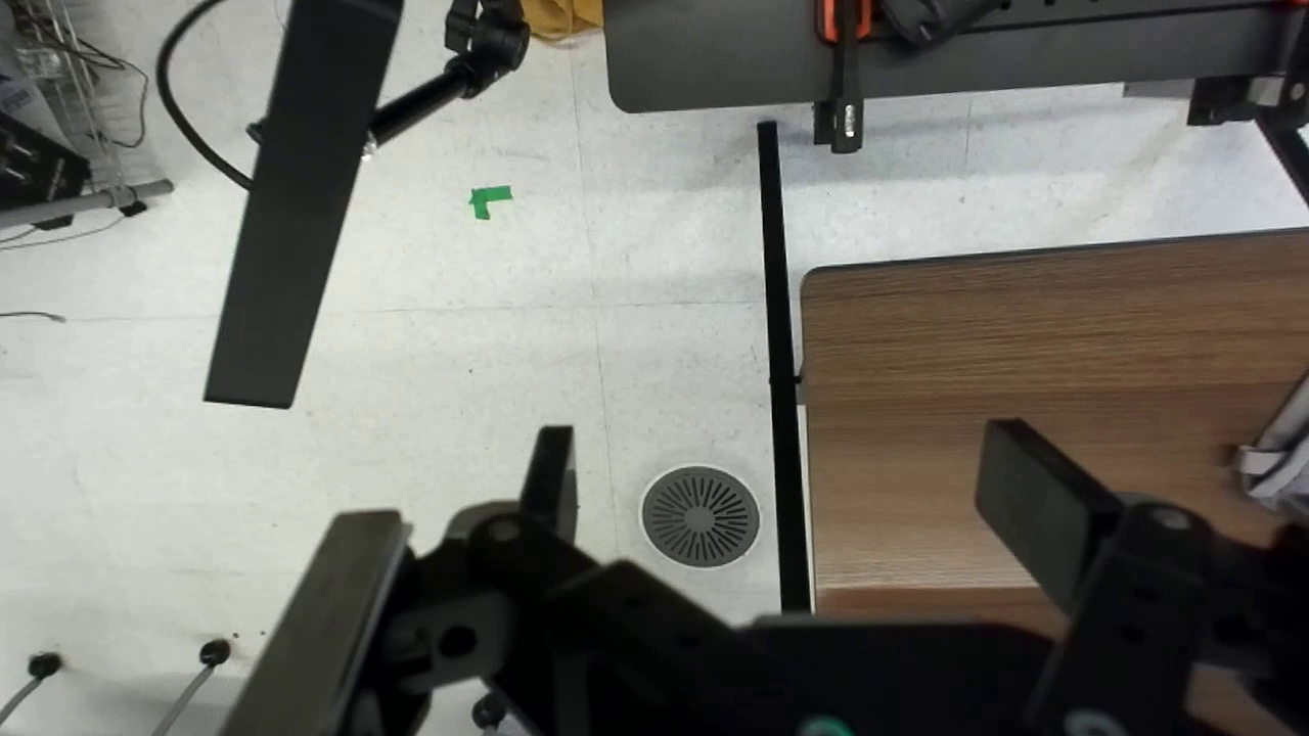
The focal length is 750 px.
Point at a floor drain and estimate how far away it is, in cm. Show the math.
Pixel: (697, 509)
Edge pixels: (641, 517), (758, 517)
Apparent size = 758 − 641 = 117 px
True size ≈ 25.0 cm
Distance from the camera = focal length × true size / apparent size = 750 × 25.0 / 117 = 160.3 cm
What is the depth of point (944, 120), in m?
1.222
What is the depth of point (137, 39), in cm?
131.5
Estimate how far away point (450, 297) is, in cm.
147.2
